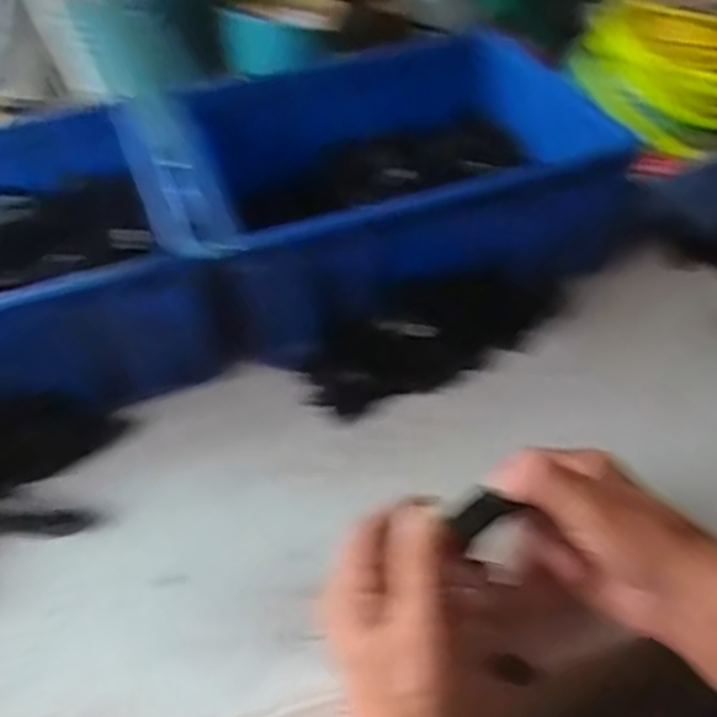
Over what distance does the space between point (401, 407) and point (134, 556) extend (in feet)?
0.702

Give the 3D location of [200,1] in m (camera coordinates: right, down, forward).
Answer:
(-0.325, -0.733, 1.461)

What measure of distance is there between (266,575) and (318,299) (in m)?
0.204

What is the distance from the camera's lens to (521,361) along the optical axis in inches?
22.77

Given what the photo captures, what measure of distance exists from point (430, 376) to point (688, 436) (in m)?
0.190

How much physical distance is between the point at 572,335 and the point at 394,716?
0.364 m

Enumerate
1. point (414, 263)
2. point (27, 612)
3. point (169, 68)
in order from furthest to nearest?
point (169, 68) → point (414, 263) → point (27, 612)

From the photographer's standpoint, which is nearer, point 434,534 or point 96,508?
point 434,534

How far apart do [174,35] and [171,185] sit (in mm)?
1123

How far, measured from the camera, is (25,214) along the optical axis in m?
0.619

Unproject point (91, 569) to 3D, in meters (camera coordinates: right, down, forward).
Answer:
(-0.168, 0.133, 0.447)

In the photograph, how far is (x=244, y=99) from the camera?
647 mm

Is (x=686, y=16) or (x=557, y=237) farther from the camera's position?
(x=686, y=16)

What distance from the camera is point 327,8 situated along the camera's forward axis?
62.67 inches

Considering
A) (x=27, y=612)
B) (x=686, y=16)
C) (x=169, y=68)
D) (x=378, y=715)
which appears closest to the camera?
(x=378, y=715)

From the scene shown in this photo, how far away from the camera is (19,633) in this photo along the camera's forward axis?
421 millimetres

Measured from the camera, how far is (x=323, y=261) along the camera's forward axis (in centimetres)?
52.0

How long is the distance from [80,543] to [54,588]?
3.0 centimetres

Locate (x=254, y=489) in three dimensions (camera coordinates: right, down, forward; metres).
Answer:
(-0.071, 0.090, 0.488)

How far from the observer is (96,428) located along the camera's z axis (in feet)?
1.712

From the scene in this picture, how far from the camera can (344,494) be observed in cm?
49.1

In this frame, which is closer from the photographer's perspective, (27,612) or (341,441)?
(27,612)

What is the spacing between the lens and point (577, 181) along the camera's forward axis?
1.849ft
